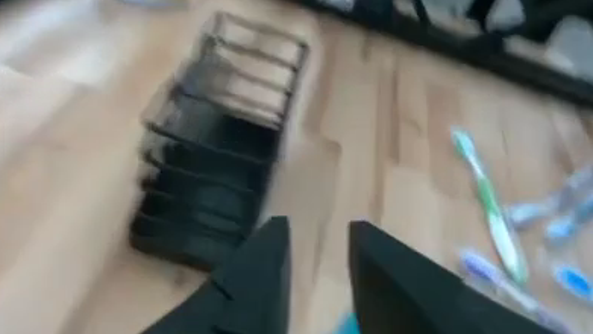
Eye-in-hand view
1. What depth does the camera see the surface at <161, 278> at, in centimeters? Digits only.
26.7
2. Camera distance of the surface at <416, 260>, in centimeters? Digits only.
8.5
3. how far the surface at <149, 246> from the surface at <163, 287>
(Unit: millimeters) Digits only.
26
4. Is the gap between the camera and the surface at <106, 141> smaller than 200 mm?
No.
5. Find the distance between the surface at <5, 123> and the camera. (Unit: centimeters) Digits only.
30.3
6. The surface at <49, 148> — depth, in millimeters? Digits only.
305
